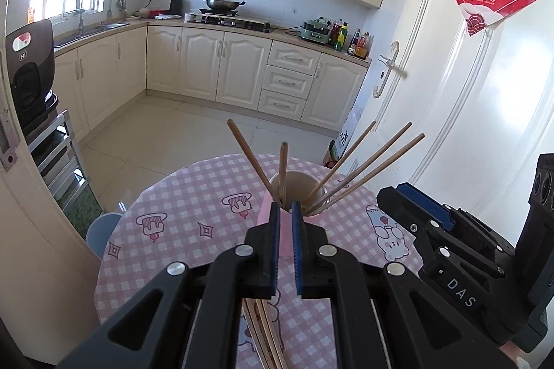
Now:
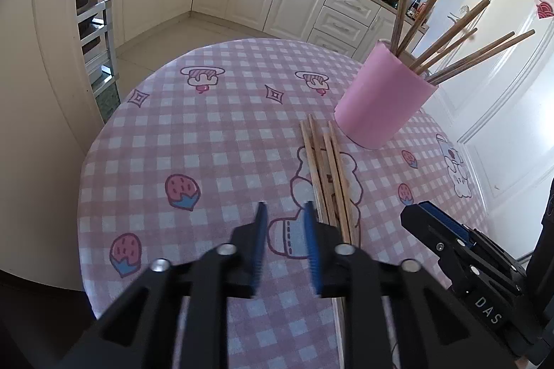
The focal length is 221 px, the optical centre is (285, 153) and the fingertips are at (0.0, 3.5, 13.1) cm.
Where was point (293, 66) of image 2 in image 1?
[220, 193]
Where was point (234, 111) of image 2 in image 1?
[179, 254]
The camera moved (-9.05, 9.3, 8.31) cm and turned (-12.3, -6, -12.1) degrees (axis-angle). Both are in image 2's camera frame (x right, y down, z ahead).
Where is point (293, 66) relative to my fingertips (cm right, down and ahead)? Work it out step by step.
Same point in image 1: (220, 193)
Lens distortion: too large to triangulate
Estimated depth: about 30.1 cm
Right of the camera: about 1.1 cm
Down from the camera: about -12.5 cm
Offset = (right, down, depth) - fingertips = (1.1, -12.5, 30.1) - (0.0, 3.5, 13.1) = (1.1, -16.0, 17.0) cm
Would the fingertips close on that exact spot? no
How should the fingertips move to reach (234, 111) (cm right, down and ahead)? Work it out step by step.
Same point in image 1: (179, 254)
Lens distortion: too large to triangulate
Estimated depth: about 21.3 cm
Right of the camera: about -5.1 cm
Down from the camera: about -4.1 cm
Offset = (right, down, depth) - fingertips = (-5.1, -4.1, 21.3) - (0.0, 3.5, 13.1) = (-5.1, -7.6, 8.2) cm
Would the fingertips close on that exact spot? no
